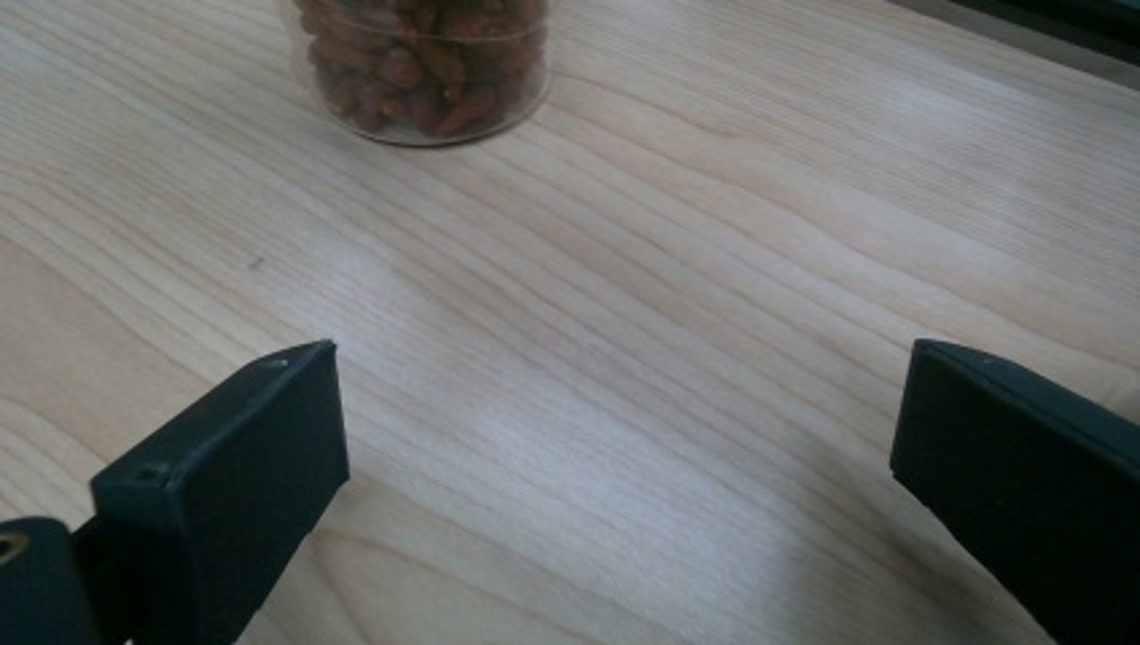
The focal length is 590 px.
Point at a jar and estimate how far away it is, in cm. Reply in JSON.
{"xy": [426, 73], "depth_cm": 12.5}
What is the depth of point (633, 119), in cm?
15.1
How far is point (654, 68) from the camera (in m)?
0.162
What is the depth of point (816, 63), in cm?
16.7
